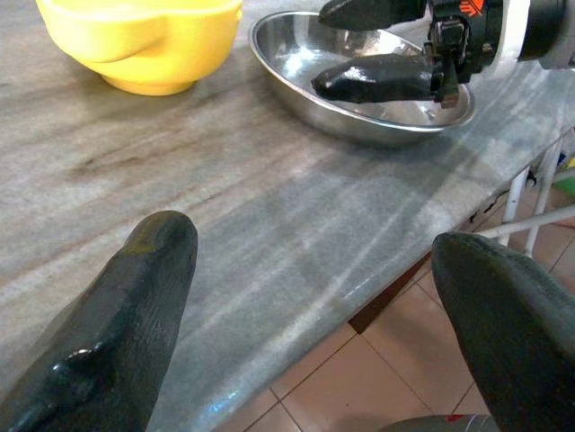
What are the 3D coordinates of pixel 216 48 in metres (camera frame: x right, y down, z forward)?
(-0.040, -0.089, 0.191)

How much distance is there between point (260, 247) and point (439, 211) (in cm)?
11.2

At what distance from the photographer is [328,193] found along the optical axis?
0.640 ft

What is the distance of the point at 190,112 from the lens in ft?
0.692

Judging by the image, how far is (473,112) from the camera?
233 mm

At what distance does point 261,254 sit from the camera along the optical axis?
0.158 metres

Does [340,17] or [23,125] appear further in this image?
[340,17]

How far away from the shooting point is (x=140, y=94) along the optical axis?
0.687 ft

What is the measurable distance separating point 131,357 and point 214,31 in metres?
0.167

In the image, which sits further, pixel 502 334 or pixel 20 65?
pixel 20 65

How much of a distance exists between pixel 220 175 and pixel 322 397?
2.554ft

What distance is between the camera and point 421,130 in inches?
8.15

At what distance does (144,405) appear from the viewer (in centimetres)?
6.7

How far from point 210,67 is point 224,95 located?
0.101 ft

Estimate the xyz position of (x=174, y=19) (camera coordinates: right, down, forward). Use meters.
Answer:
(-0.052, -0.088, 0.161)

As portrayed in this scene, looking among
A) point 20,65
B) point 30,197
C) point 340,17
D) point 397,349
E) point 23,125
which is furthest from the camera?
point 397,349

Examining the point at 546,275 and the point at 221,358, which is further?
the point at 221,358

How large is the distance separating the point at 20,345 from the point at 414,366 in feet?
3.154

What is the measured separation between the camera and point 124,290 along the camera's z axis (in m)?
0.064

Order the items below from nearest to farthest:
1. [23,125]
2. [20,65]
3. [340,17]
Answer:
[23,125] < [20,65] < [340,17]

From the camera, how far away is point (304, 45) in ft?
0.907

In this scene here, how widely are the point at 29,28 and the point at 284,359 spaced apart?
0.847 feet

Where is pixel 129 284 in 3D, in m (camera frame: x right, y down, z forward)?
(-0.029, 0.012, 0.065)
